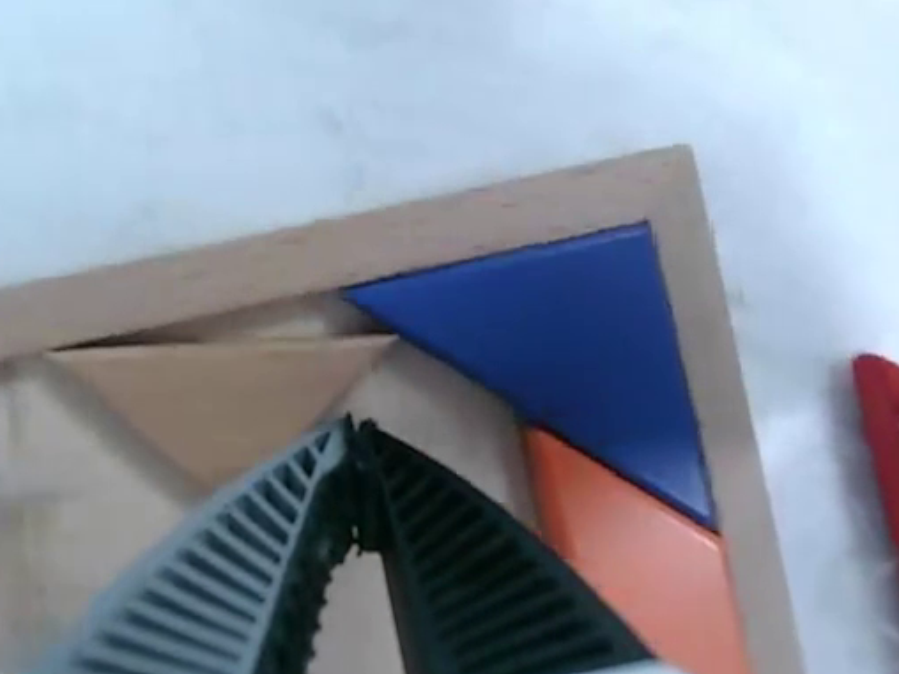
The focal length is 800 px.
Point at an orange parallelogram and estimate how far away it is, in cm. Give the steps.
Position in the image: (630, 577)
Edges: (525, 432), (746, 653)
Apparent size = sqrt((746 - 525)^2 + (653 - 432)^2) = 313 px
Physical size: about 4.9 cm
Depth = focal length * physical size / apparent size = 800 * 4.9 / 313 = 12.5 cm
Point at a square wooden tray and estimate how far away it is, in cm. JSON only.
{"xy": [367, 243], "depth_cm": 11.5}
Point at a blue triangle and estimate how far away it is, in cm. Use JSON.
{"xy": [561, 331], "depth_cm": 11.8}
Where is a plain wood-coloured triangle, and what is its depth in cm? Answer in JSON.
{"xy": [213, 393], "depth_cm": 11.4}
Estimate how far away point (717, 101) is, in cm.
13.1
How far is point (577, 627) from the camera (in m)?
0.086
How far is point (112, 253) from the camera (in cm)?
11.7
